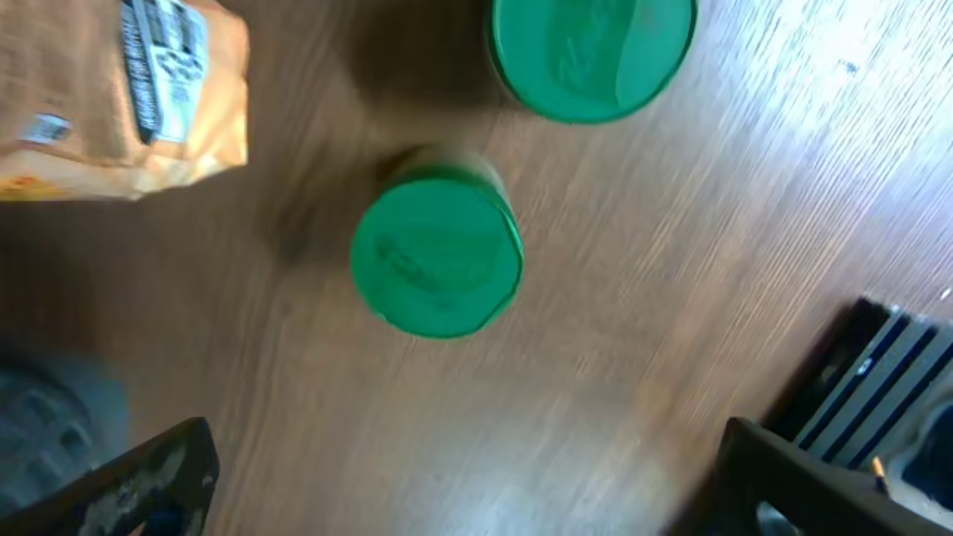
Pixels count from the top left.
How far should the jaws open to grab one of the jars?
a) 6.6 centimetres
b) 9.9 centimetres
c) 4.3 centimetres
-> a
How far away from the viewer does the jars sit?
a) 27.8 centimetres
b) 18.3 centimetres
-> b
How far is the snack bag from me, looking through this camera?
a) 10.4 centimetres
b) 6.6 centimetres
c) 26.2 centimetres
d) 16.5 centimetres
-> d
